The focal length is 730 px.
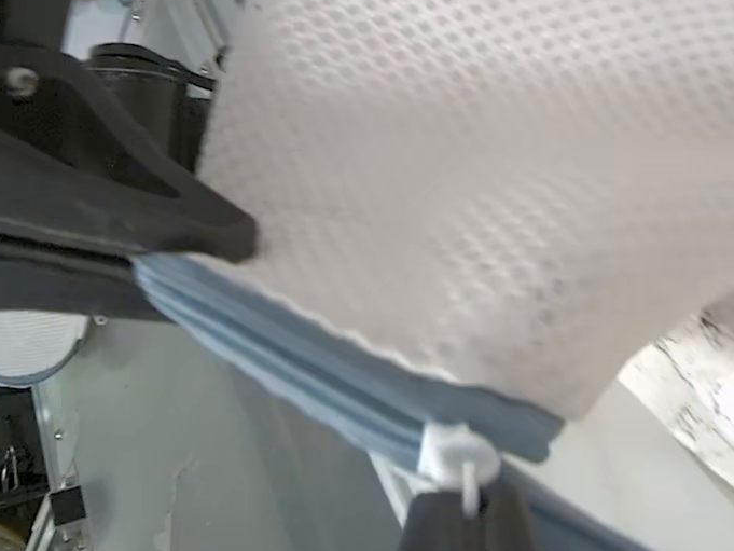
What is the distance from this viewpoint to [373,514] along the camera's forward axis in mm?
423

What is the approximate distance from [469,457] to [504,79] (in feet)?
0.204

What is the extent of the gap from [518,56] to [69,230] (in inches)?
3.21

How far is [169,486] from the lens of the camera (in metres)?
0.625

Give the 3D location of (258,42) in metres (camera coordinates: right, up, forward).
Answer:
(-0.022, 0.045, 0.147)

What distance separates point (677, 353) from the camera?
272mm

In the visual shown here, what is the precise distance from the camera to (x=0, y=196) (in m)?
0.123

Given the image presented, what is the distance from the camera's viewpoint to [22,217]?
124 millimetres

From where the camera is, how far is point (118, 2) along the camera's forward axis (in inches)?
26.73

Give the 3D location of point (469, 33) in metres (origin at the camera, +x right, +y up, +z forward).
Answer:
(0.019, 0.041, 0.127)

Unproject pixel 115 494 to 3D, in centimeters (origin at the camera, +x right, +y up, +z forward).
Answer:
(-21.4, -17.0, 71.2)

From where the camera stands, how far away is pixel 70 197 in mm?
129

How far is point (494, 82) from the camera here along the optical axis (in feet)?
0.416

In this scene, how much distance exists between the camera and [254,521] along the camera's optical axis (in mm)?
522
